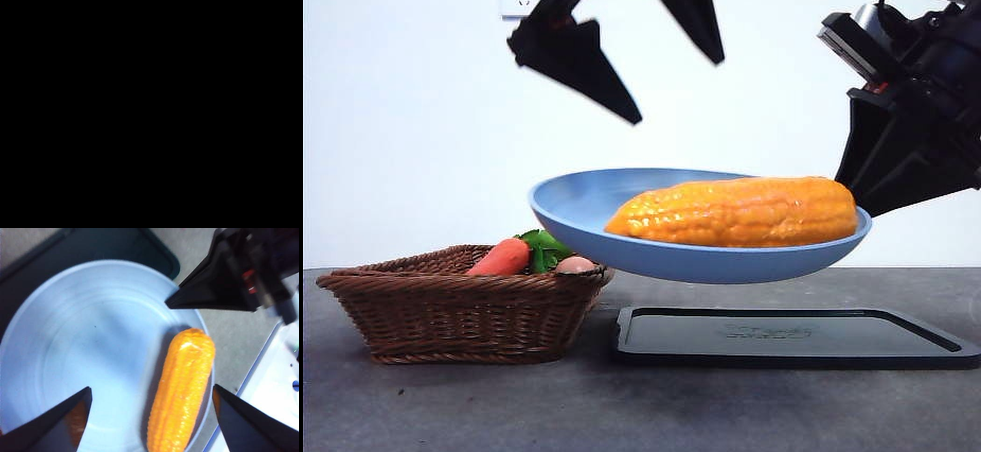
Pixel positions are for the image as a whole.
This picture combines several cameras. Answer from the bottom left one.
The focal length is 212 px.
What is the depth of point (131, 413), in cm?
23.5
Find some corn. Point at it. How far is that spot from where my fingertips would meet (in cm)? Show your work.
Where the fingertips would meet: pixel (155, 391), depth ≈ 12.3 cm
Corn: pixel (183, 387), depth ≈ 21.9 cm
Forward = object depth - fingertip depth = 21.9 - 12.3 = 9.6 cm
Right of the fingertips ≈ 3.0 cm
Down from the fingertips ≈ 1.9 cm
Total distance = √(forward² + right² + down²) = √(9.6² + 3.0² + 1.9²) = 10.2 cm
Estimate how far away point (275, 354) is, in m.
0.39
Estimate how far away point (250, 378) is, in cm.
36.8
